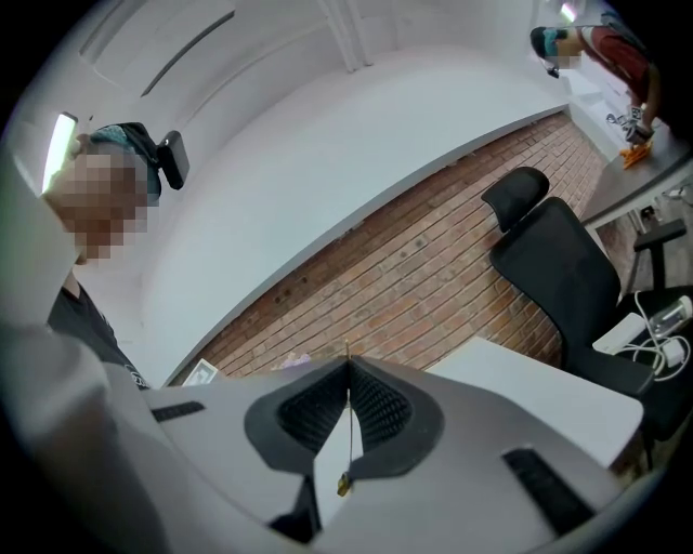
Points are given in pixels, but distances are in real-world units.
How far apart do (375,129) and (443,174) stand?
432mm

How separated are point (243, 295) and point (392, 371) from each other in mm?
866

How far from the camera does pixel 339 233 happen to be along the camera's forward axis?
72.2 cm

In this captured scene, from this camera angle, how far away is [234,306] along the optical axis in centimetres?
74.9

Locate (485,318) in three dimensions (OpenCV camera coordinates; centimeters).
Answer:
(57.2, 17.8, 55.7)

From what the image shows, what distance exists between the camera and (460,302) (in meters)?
0.600

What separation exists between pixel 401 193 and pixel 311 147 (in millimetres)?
581

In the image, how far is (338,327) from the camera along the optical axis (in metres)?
0.729

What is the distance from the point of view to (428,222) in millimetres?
691

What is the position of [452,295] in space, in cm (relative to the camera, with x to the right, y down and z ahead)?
(43.0, 8.2, 61.5)

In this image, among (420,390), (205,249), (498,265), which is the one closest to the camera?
(420,390)

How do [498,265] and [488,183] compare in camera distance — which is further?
[488,183]

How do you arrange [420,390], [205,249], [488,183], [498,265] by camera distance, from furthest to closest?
[205,249] → [488,183] → [498,265] → [420,390]

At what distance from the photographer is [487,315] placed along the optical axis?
0.556m

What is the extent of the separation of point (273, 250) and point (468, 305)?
35.22 inches

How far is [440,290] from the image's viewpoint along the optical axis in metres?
0.632

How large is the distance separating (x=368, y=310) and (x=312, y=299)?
28.1 cm

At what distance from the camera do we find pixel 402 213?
0.731 metres

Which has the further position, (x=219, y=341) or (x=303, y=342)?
(x=219, y=341)

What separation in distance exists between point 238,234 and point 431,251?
100.9 centimetres

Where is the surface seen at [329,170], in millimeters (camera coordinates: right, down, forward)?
(-91, -515, 713)

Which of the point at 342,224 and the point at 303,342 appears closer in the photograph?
the point at 342,224

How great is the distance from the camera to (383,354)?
65.3 cm
